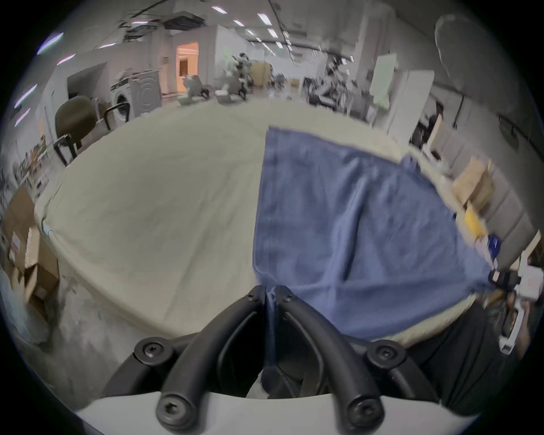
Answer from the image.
Is the spot at (x=191, y=268) further away from the camera than the spot at (x=248, y=320)?
Options: Yes | No
Answer:
Yes
The spot at (x=332, y=249) farther than the spot at (x=293, y=278) by?
Options: 28 millimeters | 58 millimeters
Answer:
28 millimeters
i need the depth for the spot at (x=133, y=246)
Options: 142 millimeters | 268 millimeters
Answer:
142 millimeters
Pick the farther one: the spot at (x=306, y=166) or the spot at (x=172, y=311).
Options: the spot at (x=172, y=311) | the spot at (x=306, y=166)
Answer:
the spot at (x=306, y=166)
What distance is there between the spot at (x=133, y=246) and the spot at (x=293, y=278)?
Options: 45 millimeters | 187 millimeters | 92 millimeters
Answer:
187 millimeters
